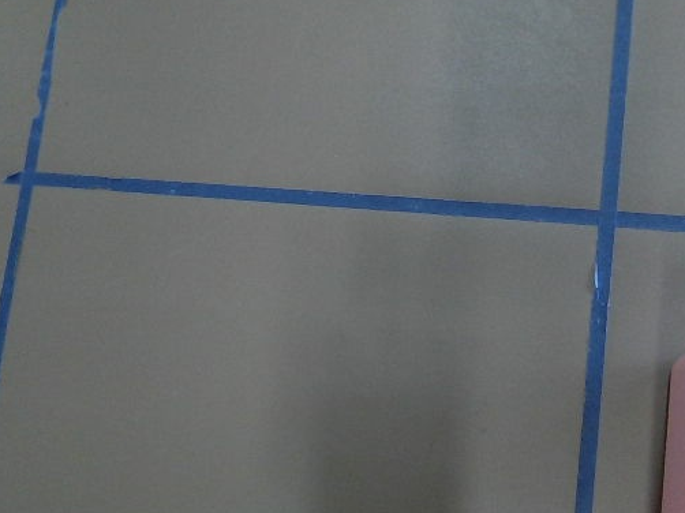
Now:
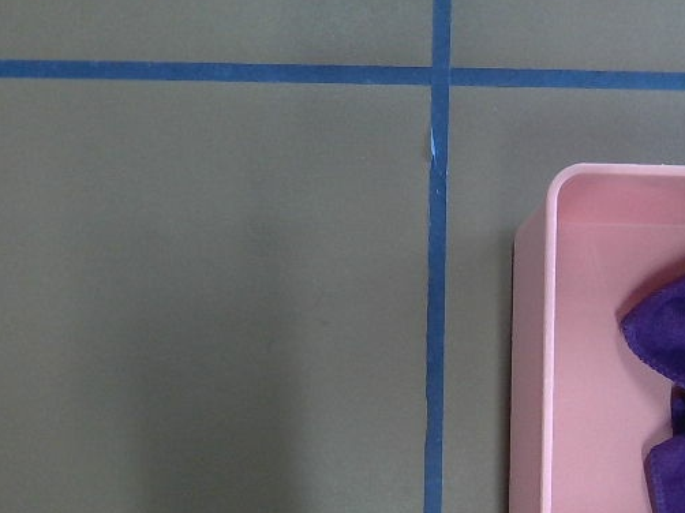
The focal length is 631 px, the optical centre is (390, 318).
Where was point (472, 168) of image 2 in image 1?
[633, 302]
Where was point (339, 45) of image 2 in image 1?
[517, 188]
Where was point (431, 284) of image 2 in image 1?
[587, 406]
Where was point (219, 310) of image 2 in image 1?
[389, 409]
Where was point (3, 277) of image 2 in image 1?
[214, 362]
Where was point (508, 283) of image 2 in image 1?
[662, 412]
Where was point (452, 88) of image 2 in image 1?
[618, 229]
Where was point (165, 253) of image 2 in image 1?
[349, 354]
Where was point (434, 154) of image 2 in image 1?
[597, 287]
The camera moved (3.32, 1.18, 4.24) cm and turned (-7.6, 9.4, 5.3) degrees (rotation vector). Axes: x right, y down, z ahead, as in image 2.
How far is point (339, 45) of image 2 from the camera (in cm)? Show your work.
Same point in image 1: (517, 188)
Lens distortion: small
Without the rotation = (517, 188) rotated by (7.6, -9.4, -5.3) degrees = (398, 94)
Disparity in x = 398 - 339 = 59 px
Pixels from centre = 398 - 390 = 8 px
Depth = (focal length × move right - pixels from centre × move ahead) / disparity = (631 × 3.32 - 8 × 4.24) / 59 = (2094.92 - 33.92) / 59 = 2061 / 59 = 34.9 cm
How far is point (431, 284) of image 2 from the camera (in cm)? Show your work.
Same point in image 1: (587, 406)
Lens distortion: small
Without the rotation = (587, 406) rotated by (7.6, -9.4, -5.3) degrees = (480, 307)
Disparity in x = 480 - 431 = 49 px
Pixels from centre = 480 - 390 = 90 px
Depth = (focal length × move right - pixels from centre × move ahead) / disparity = (631 × 3.32 - 90 × 4.24) / 49 = (2094.92 - 381.6) / 49 = 1713.32 / 49 = 35.0 cm
